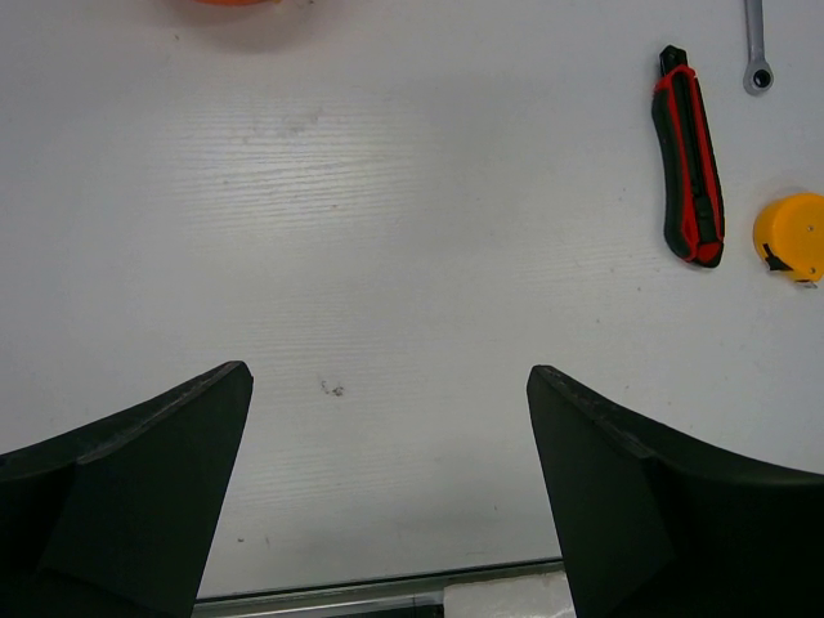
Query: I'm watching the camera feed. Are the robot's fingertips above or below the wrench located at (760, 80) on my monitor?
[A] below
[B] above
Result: [A] below
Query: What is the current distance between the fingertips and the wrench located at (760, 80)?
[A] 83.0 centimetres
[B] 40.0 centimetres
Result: [B] 40.0 centimetres
